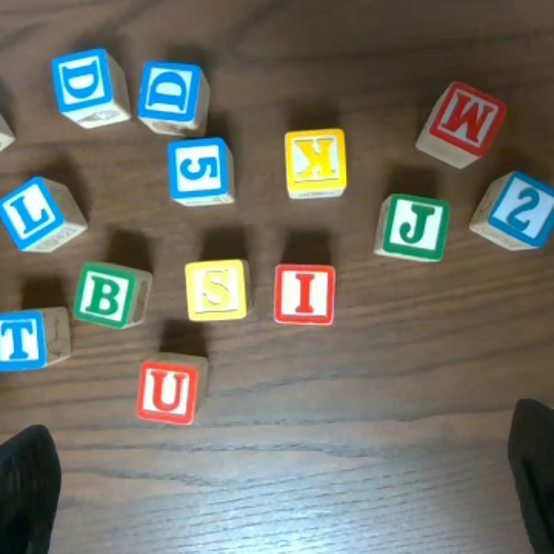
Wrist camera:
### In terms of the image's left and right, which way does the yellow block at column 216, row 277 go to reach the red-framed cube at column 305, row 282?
Right

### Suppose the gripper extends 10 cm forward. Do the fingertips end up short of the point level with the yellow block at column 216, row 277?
Yes

